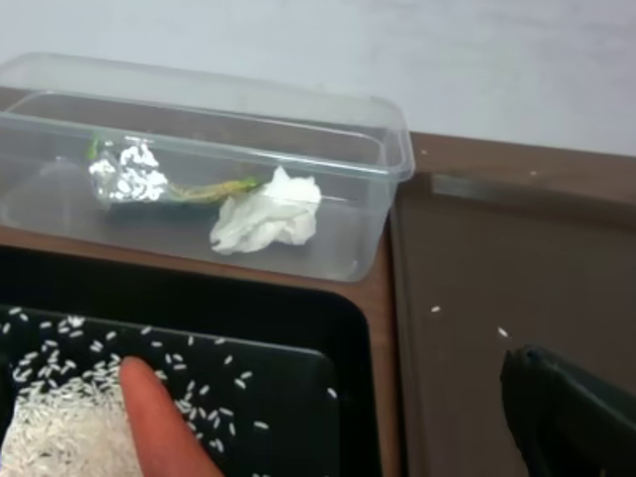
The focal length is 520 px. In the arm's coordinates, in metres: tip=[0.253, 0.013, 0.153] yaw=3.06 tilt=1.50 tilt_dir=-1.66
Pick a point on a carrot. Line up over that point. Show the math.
Carrot: at (169, 450)
Spot straight below the gripper: below the image
Error right in the image ≈ -0.022 m
Error up in the image ≈ 0.065 m
Image right, in the arm's axes = (cos(yaw), sin(yaw)) = (cos(3.06), sin(3.06)) = (-0.997, 0.082)
Image up, in the arm's axes = (-sin(yaw), cos(yaw)) = (-0.082, -0.997)
Move = error right × image right + error up × image up = -0.022 × (-0.997, 0.082) + 0.065 × (-0.082, -0.997) = (0.017, -0.067) m
Goal = tip + move = (0.253, 0.013) + (0.017, -0.067) = (0.270, -0.054) m
Length of the move = √(0.017² + (-0.067)²) = 0.069 m
Lined up before moving (within 0.02 m)? 0.069 ≥ 0.02, so no
